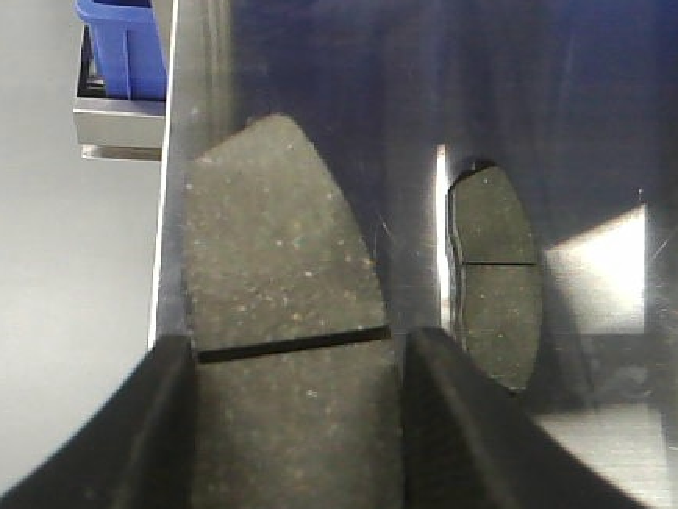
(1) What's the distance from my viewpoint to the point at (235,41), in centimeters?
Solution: 39.2 centimeters.
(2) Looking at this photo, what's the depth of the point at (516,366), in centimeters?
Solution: 33.0 centimeters.
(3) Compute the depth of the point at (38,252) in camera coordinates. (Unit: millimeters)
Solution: 1141 millimeters.
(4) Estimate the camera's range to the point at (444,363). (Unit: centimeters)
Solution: 10.7 centimeters.
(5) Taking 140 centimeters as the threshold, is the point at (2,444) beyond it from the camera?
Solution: No.
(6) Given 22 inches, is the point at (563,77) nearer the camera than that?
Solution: Yes.
